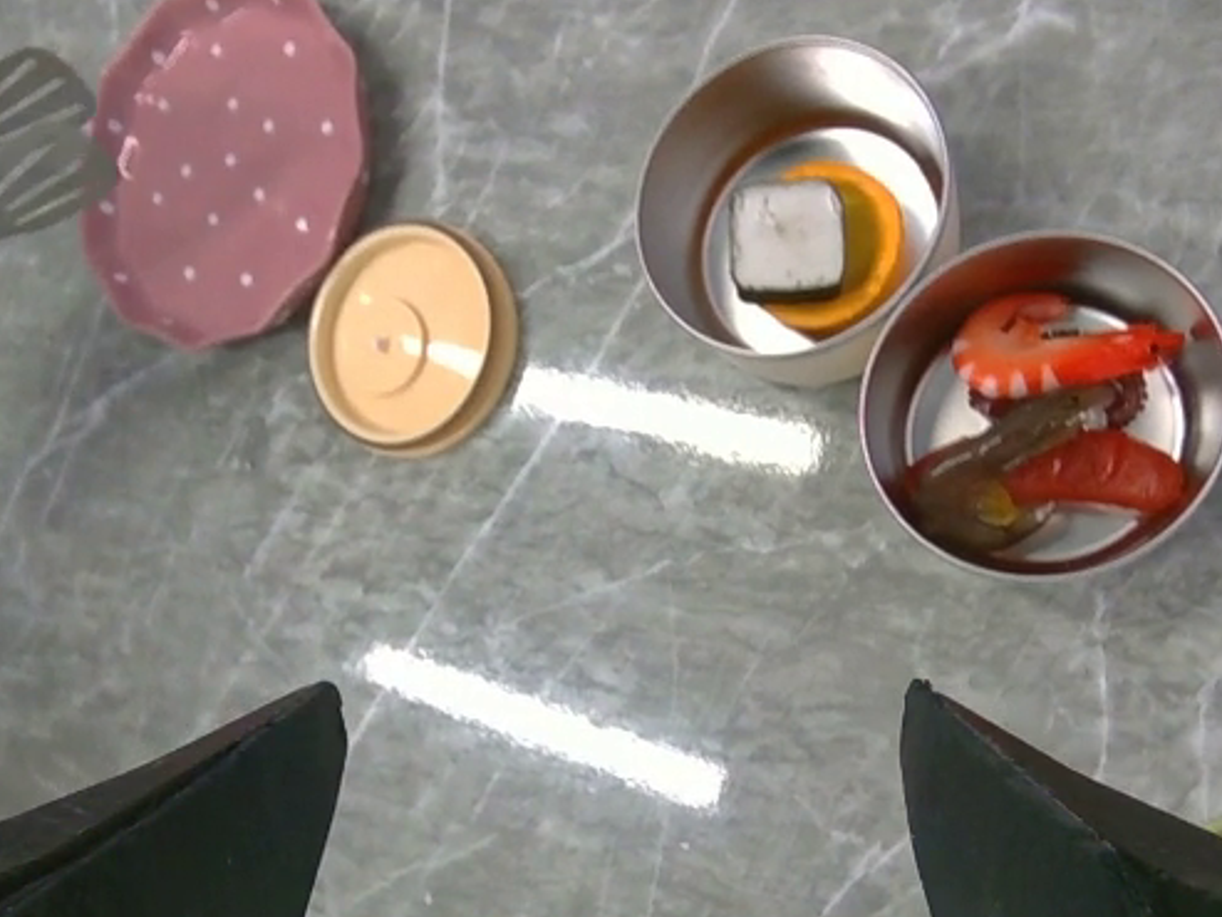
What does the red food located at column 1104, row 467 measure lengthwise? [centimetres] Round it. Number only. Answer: 6
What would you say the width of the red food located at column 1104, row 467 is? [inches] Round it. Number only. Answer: 1
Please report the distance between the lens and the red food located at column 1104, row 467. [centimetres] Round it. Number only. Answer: 34
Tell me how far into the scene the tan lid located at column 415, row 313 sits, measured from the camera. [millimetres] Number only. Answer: 469
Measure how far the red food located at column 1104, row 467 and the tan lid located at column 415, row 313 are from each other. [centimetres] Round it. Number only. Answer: 31
